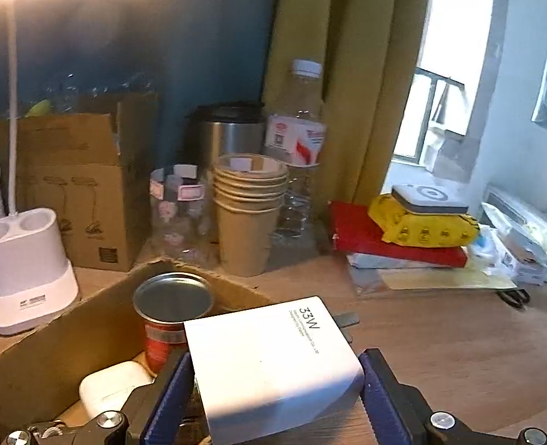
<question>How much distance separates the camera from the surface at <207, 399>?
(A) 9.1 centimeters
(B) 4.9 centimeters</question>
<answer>(A) 9.1 centimeters</answer>
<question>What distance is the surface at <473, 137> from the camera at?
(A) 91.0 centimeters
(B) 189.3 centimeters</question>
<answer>(B) 189.3 centimeters</answer>
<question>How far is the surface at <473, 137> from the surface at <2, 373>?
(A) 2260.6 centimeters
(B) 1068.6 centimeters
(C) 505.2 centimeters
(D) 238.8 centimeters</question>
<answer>(D) 238.8 centimeters</answer>
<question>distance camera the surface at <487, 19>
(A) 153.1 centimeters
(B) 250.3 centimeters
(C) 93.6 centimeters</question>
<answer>(A) 153.1 centimeters</answer>
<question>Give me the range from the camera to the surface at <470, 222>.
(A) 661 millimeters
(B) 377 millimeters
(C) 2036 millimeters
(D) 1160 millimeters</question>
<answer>(B) 377 millimeters</answer>
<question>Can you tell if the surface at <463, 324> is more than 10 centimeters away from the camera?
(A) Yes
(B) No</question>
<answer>(A) Yes</answer>
